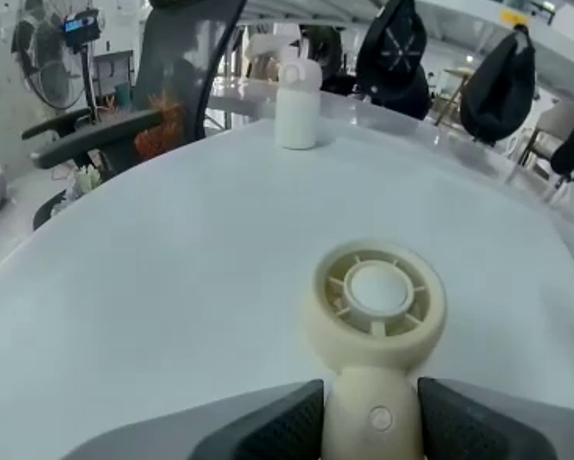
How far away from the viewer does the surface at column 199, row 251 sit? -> The range from the camera to the surface at column 199, row 251 is 20.5 cm.
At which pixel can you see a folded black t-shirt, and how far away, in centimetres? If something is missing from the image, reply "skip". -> skip
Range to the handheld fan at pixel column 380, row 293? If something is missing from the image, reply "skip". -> The depth of the handheld fan at pixel column 380, row 293 is 9.1 cm.
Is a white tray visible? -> No
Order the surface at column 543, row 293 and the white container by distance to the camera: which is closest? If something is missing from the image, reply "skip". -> Depth-wise, of the surface at column 543, row 293 and the white container, the nearer is the surface at column 543, row 293.
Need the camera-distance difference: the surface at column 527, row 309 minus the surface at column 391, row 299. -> The depth gap between the surface at column 391, row 299 and the farther surface at column 527, row 309 is 4.8 cm.
